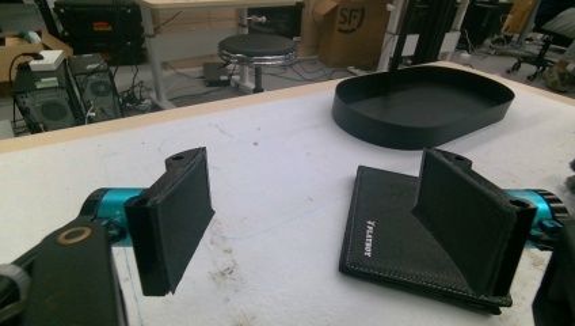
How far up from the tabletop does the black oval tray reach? 3.1 centimeters
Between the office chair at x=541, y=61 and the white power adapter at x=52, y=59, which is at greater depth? the office chair
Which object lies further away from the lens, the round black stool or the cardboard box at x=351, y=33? the cardboard box
